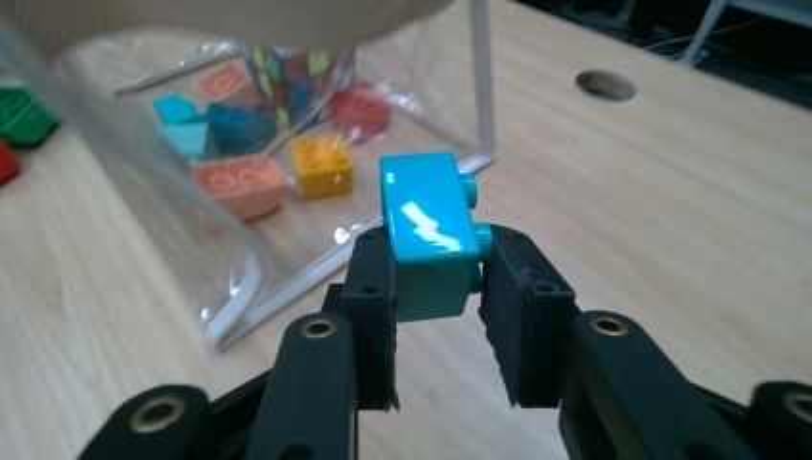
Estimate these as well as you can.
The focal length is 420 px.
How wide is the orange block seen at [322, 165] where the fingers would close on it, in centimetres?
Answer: 3.1 centimetres
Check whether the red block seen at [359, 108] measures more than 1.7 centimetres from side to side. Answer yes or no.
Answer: yes
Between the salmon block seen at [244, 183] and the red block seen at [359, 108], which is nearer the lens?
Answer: the salmon block
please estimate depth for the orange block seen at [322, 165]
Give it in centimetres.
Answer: 24.1 centimetres
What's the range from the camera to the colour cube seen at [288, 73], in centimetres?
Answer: 26.0 centimetres
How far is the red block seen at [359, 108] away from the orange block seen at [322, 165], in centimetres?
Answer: 6.9 centimetres
